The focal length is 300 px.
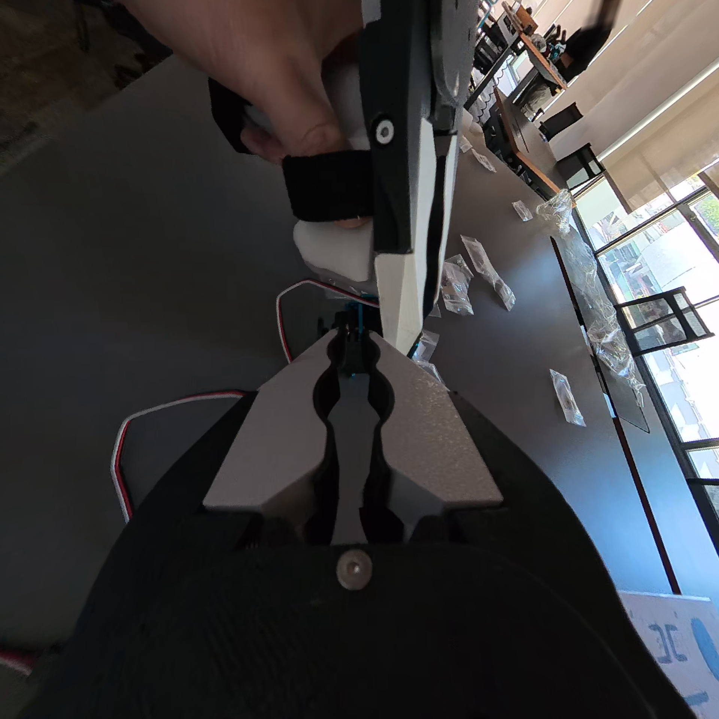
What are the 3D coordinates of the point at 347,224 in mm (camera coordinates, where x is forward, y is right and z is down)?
(123, -5, -55)

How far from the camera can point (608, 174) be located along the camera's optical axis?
3862 mm

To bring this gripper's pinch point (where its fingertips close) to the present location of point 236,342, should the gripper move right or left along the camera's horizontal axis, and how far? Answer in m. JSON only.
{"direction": "left", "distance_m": 0.067}

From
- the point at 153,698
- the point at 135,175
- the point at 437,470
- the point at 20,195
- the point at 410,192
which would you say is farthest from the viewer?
the point at 135,175

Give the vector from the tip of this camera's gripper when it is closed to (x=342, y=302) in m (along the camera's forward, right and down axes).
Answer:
(0.070, -0.011, -0.029)

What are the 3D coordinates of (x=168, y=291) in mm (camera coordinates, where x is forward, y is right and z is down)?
(160, -101, -36)

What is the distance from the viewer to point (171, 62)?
0.233 metres

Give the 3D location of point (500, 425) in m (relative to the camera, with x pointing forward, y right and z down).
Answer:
(0.264, 0.124, 0.058)

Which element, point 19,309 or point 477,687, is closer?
point 477,687

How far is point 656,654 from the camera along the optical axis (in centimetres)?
24.5

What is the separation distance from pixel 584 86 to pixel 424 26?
6.856 m

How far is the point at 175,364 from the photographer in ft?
0.485

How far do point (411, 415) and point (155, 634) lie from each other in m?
0.066

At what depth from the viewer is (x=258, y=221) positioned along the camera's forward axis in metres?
0.213

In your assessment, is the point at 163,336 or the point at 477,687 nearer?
the point at 477,687

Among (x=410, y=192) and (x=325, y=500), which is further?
(x=325, y=500)

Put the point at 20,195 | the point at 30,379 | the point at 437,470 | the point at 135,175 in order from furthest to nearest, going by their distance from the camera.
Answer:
the point at 135,175, the point at 20,195, the point at 30,379, the point at 437,470

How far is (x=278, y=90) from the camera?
10.7 cm

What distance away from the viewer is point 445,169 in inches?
5.49

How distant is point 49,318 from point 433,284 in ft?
0.594

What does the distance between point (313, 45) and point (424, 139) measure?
59 millimetres

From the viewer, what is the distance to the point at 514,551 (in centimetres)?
5.6

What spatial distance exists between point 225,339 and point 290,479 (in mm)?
120

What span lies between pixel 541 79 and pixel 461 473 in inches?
185.28

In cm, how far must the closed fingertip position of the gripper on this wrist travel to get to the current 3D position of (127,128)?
19.6

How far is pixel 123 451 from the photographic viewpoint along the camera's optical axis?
0.124 m

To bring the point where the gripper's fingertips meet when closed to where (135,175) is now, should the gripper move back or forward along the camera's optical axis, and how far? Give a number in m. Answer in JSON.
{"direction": "forward", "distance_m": 0.024}
